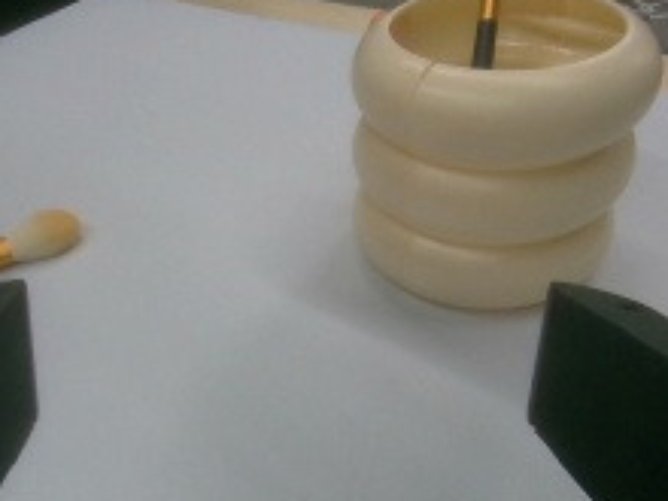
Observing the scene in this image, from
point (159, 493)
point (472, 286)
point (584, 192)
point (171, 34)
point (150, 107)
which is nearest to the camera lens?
point (159, 493)

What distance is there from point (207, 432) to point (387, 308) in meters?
0.092

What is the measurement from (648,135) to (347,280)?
19.2cm

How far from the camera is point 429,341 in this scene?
0.875ft

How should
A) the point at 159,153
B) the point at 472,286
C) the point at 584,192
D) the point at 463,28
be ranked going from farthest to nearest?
1. the point at 159,153
2. the point at 463,28
3. the point at 472,286
4. the point at 584,192

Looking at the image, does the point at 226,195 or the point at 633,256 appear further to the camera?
the point at 226,195

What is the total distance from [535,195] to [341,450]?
0.356 feet

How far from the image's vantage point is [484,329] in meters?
0.272

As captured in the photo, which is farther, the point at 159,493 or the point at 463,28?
the point at 463,28

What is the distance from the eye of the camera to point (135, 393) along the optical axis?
0.810 ft

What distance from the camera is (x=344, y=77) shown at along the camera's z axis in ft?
1.477

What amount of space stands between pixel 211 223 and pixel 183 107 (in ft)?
0.434

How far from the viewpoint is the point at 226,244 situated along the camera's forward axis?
31.8cm

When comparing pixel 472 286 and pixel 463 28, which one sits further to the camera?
pixel 463 28

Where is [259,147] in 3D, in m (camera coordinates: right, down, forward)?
(-0.044, -0.060, 0.387)

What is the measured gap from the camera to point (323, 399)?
0.806 feet

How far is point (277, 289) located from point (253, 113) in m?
0.165

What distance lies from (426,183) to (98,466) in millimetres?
154

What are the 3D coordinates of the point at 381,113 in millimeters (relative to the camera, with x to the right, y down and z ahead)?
(15, -48, 240)

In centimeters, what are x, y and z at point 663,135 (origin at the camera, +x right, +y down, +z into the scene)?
(16.8, -6.0, 37.8)

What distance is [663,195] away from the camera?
1.107ft

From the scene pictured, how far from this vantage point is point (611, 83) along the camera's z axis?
0.734 ft

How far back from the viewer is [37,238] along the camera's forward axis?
30.6 centimetres
